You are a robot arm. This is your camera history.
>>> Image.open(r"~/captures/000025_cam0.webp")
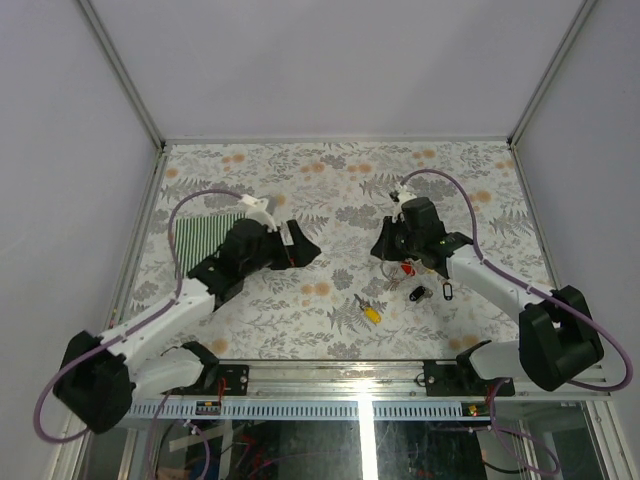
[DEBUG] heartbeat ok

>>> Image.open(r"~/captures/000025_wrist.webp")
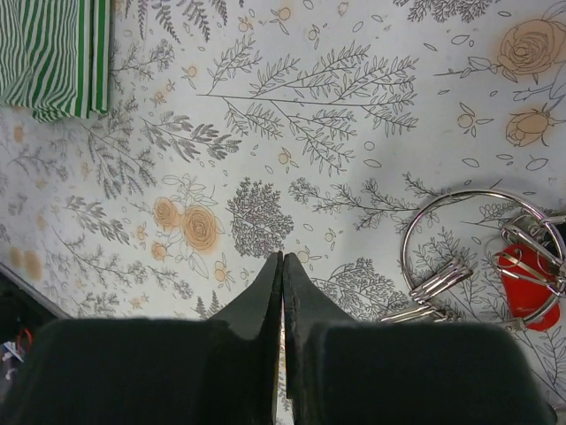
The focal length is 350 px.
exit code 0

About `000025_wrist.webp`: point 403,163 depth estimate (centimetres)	21.0
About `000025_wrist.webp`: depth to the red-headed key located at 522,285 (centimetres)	18.6
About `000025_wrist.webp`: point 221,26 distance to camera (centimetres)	25.6
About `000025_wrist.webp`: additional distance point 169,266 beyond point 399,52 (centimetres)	11.7
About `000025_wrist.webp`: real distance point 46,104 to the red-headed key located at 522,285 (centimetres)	39.8
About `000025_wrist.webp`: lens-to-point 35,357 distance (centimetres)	3.3
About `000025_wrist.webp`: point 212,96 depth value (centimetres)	26.8
